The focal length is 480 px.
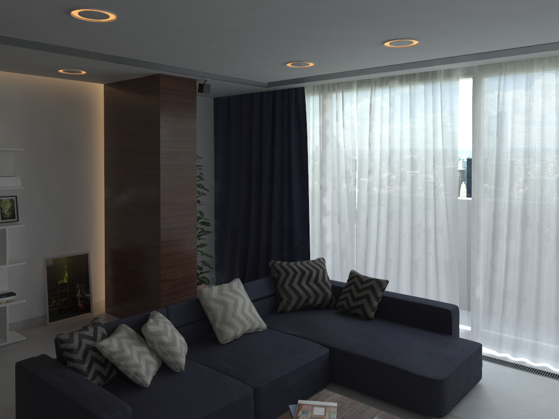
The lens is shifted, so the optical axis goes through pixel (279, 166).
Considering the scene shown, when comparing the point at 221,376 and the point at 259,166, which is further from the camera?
the point at 259,166

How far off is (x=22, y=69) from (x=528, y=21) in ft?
13.8

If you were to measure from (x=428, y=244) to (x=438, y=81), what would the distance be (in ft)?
5.17

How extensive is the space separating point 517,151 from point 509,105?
0.41 metres

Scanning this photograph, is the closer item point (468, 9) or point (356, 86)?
point (468, 9)

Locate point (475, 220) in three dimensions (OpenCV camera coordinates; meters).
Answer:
(1.82, 0.50, 4.48)

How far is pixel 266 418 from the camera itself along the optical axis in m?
3.07

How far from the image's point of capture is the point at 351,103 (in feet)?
17.2

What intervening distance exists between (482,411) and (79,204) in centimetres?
428

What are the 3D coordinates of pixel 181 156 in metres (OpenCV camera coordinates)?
(-0.99, -0.10, 4.88)

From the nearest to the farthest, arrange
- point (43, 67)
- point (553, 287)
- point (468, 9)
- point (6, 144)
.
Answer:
point (468, 9), point (553, 287), point (43, 67), point (6, 144)

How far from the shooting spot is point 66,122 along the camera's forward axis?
516cm

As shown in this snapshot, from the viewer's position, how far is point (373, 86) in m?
5.06

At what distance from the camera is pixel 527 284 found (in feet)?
13.4

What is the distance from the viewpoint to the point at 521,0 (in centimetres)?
252

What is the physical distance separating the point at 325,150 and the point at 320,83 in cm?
76

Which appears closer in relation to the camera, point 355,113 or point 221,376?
point 221,376

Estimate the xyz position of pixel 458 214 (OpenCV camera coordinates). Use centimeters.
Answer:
(171, 46, 462)

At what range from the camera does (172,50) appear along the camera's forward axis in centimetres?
369

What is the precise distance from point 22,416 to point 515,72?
4.39 metres

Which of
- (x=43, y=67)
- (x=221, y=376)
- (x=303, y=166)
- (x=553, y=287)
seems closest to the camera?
(x=221, y=376)

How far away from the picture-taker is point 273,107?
19.5 feet

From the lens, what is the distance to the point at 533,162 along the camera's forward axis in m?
4.04
